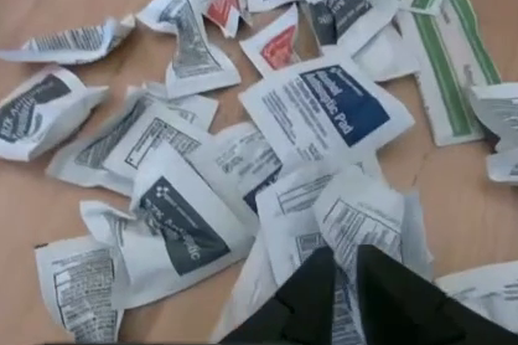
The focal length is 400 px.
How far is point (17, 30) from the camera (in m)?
0.200
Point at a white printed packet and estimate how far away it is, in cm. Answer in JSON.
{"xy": [74, 259], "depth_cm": 14.7}
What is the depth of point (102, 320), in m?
0.138
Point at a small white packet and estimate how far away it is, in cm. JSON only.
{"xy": [268, 47], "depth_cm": 17.7}
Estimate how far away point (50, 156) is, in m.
0.169
